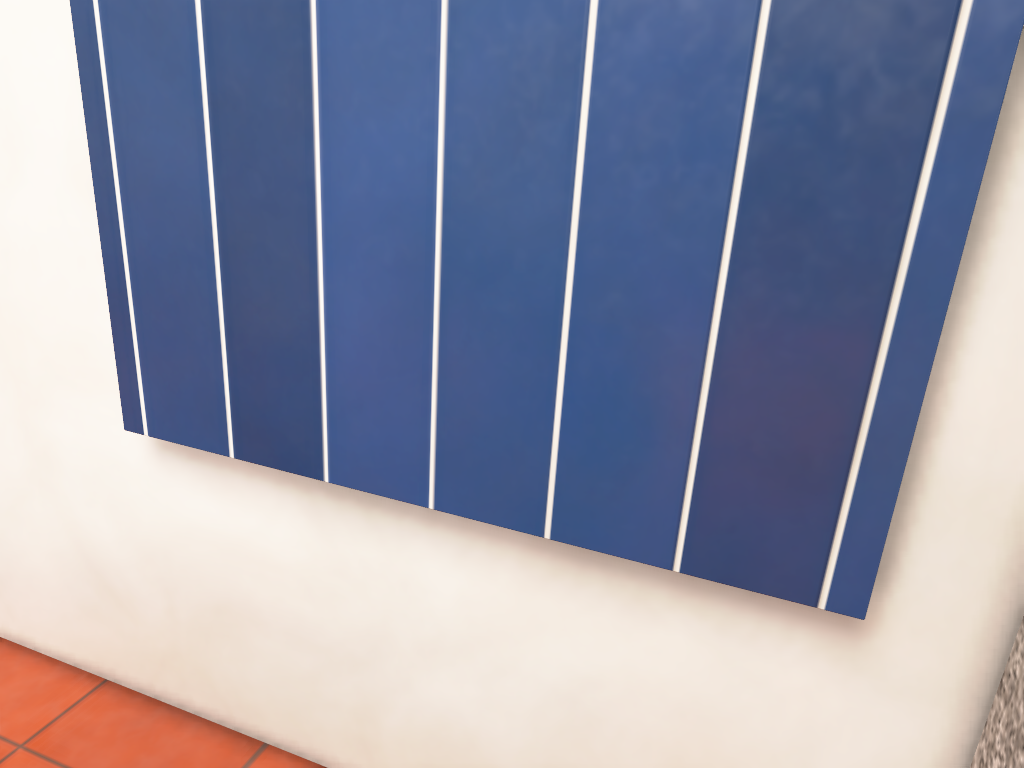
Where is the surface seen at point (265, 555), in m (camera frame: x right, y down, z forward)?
(-0.396, 0.276, 1.204)

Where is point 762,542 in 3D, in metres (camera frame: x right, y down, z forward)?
(0.277, 0.175, 0.828)

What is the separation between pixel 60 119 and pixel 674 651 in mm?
1141

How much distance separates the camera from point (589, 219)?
2.590 feet

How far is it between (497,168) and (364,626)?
2.438ft

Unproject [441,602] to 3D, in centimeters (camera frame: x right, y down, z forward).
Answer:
(-10.3, 32.1, 110.0)

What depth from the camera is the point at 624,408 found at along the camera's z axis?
83.9 centimetres

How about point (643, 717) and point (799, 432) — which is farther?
point (643, 717)

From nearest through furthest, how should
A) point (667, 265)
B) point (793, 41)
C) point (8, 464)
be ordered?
point (793, 41), point (667, 265), point (8, 464)

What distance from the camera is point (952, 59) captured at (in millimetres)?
636

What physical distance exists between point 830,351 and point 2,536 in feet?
4.985

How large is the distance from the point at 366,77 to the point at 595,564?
0.656m

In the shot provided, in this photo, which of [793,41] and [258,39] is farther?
[258,39]

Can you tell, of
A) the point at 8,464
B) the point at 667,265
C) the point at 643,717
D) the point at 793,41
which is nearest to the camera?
the point at 793,41

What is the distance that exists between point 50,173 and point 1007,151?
48.52 inches

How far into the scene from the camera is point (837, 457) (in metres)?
0.770

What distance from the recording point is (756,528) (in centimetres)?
82.5

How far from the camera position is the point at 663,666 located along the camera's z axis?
3.262 feet

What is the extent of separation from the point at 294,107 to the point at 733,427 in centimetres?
61.9

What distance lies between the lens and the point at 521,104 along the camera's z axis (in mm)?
779

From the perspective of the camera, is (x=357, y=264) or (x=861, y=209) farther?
(x=357, y=264)

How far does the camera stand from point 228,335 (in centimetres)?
101.6

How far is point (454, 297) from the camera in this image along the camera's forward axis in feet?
2.869
